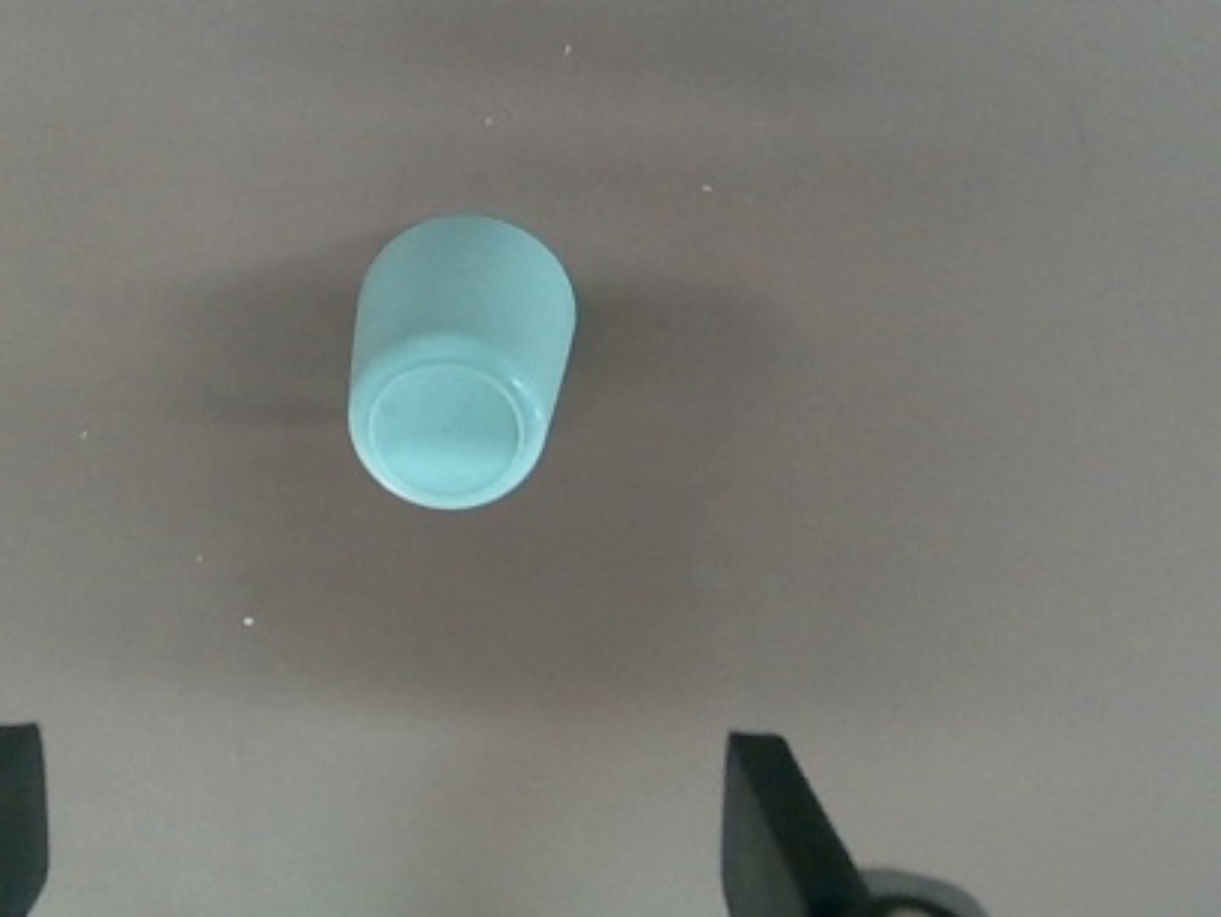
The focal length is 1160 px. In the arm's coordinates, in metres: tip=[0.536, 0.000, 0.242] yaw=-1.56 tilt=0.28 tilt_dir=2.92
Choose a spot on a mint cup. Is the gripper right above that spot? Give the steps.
Mint cup: pixel (469, 305)
Spot straight below the gripper: (467, 313)
Error right in the picture ≈ 0.000 m
Error up in the picture ≈ -0.002 m
Picture right, in the arm's axes = (cos(yaw), sin(yaw)) = (cos(-1.56), sin(-1.56)) = (0.011, -1.000)
Picture up, in the arm's axes = (-sin(yaw), cos(yaw)) = (1.000, 0.011)
Move = error right × picture right + error up × picture up = 0.000 × (0.011, -1.000) + (-0.002) × (1.000, 0.011) = (-0.002, 0.000) m
Target = tip + move = (0.536, 0.000) + (-0.002, 0.000) = (0.534, 0.000) m
Length of the move = √((-0.002)² + 0.000²) = 0.002 m
Lined up (within 0.02 m)? 0.002 < 0.02, so yes
